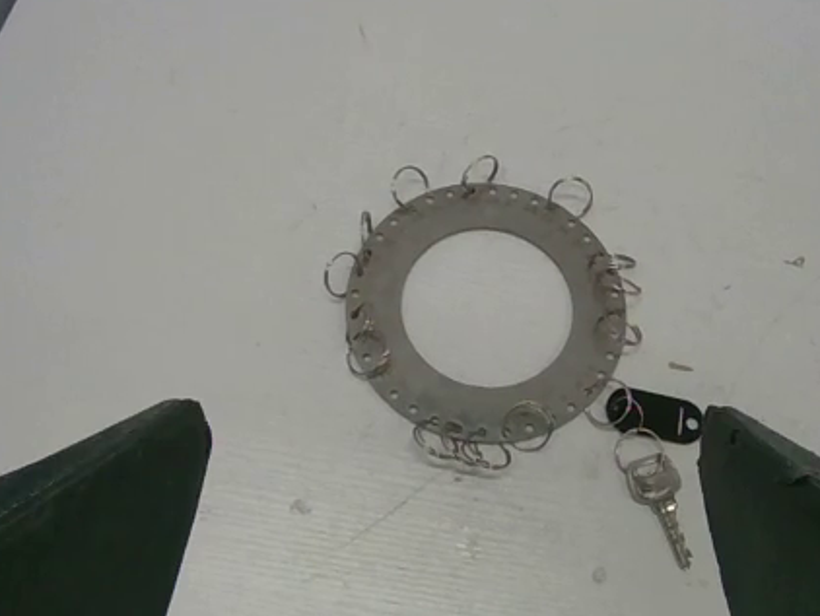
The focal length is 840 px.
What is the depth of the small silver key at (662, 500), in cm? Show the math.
Real span ≈ 4.9 cm
Edges: (642, 458), (690, 556)
Span in the image = √((690 − 642)² + (556 − 458)²) = 109 px
Distance = focal length × real span ÷ span in the image = 840 × 4.9 ÷ 109 = 37.8 cm
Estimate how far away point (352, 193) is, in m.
0.440
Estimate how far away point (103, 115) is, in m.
0.446
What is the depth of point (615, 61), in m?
0.490
